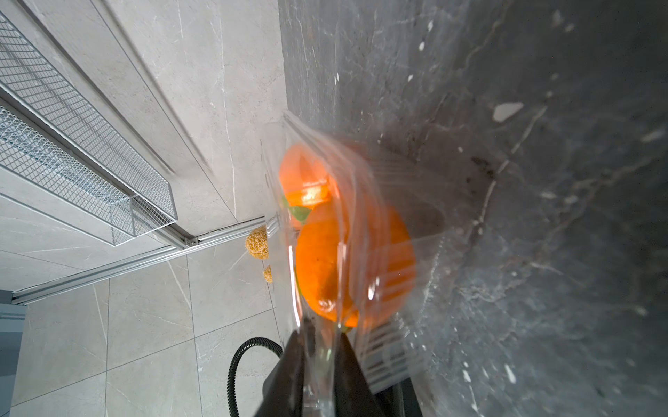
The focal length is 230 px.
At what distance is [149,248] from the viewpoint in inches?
30.85

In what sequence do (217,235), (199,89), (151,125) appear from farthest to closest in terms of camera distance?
(217,235), (151,125), (199,89)

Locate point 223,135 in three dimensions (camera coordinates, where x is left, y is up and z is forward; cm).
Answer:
(20.6, 14.5, 49.2)

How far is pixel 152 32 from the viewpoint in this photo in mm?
308

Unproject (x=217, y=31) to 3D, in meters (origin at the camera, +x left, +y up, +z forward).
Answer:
(0.147, 0.235, 0.331)

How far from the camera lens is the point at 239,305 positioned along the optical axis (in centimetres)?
77.0

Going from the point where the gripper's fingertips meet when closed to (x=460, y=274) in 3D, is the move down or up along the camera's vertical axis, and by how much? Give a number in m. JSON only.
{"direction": "up", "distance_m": 0.021}

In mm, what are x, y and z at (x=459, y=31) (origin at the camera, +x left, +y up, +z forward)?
(-48, 57, 81)

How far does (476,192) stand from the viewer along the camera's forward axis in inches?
3.63

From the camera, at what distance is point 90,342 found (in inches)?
28.15

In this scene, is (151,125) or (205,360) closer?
(151,125)

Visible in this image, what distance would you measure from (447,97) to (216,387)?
86.6 cm

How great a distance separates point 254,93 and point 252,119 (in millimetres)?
58

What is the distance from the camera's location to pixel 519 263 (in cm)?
8.2

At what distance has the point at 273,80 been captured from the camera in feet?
1.389

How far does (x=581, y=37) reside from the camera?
53 millimetres

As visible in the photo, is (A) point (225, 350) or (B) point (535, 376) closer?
(B) point (535, 376)

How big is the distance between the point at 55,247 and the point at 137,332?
1.034ft

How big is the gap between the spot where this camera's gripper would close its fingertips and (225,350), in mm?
776

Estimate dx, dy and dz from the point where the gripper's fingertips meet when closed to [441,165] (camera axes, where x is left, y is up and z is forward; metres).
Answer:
(-0.054, 0.069, 0.011)

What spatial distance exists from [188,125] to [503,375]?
527 mm

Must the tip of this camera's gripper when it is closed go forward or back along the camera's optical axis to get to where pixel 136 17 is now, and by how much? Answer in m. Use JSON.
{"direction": "forward", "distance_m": 0.195}

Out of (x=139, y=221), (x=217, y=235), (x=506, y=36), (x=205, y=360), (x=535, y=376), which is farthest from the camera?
(x=217, y=235)

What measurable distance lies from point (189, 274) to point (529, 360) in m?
0.906

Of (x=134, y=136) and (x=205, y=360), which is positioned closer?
(x=134, y=136)

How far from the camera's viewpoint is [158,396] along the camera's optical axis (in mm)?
668

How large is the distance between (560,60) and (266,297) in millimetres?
825
